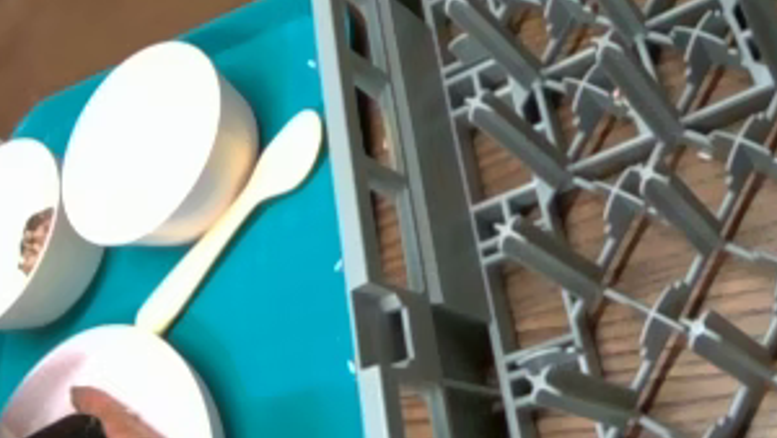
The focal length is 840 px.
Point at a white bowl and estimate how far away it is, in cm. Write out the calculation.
Pixel: (161, 149)
Edge pixels: (78, 231), (226, 82)
Size in pixels = √((226 − 78)² + (231 − 82)²) = 210 px
Physical size ≈ 11.7 cm
Depth = focal length × physical size ÷ size in pixels = 840 × 11.7 ÷ 210 = 46.8 cm
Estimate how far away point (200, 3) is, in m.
0.57
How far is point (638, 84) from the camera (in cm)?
31.0
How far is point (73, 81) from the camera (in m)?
0.61
